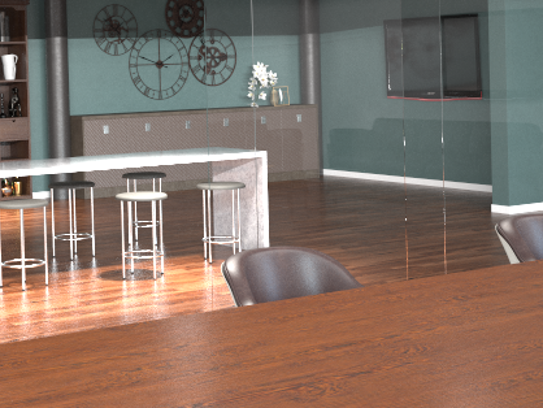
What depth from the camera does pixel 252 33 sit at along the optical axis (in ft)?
18.7

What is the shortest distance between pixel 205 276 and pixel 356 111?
1.64 m

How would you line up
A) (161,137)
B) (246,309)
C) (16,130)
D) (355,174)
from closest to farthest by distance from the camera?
(246,309) < (355,174) < (16,130) < (161,137)

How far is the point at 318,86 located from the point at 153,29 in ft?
21.0

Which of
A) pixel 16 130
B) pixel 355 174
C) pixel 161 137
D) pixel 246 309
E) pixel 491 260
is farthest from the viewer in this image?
pixel 161 137

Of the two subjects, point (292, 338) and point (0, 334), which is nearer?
point (292, 338)

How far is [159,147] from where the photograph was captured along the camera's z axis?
11.8 m

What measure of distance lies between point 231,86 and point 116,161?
5.98 feet

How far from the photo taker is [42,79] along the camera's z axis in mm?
11346

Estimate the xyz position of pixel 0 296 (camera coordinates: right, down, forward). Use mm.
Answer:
(-1552, 539, 6564)

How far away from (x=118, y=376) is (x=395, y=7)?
4.33 meters

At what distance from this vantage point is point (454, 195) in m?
6.60

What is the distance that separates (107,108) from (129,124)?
17.1 inches

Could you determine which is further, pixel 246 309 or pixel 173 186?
pixel 173 186

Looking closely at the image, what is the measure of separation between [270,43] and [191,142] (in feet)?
20.7

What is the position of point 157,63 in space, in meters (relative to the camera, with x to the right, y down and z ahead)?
(-1.20, -1.49, 12.12)

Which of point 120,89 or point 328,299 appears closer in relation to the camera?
point 328,299

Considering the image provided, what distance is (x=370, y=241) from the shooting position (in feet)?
20.6

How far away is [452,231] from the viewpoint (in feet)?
21.7

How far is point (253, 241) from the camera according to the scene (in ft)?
19.1

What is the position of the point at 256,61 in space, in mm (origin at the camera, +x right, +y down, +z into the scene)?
(-72, -705, 5722)

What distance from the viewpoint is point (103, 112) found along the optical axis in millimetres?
11798

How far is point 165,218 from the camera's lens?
32.2 ft
